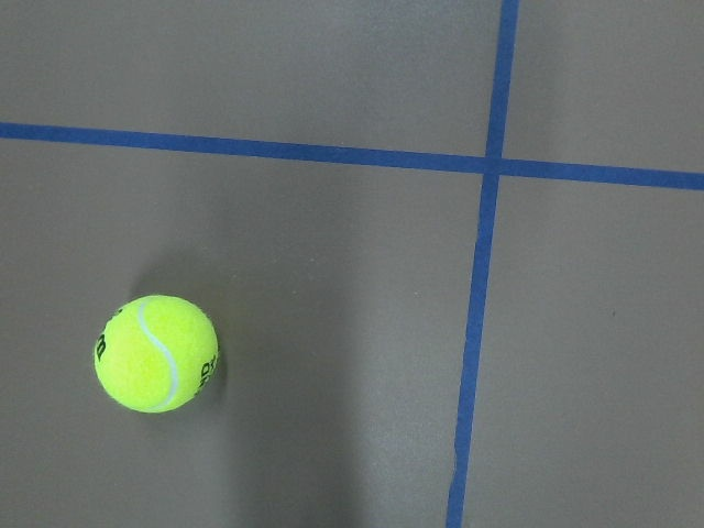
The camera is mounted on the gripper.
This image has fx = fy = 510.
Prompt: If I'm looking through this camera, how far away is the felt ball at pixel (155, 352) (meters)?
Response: 0.276 meters

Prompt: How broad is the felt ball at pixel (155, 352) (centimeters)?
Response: 6.4 centimeters

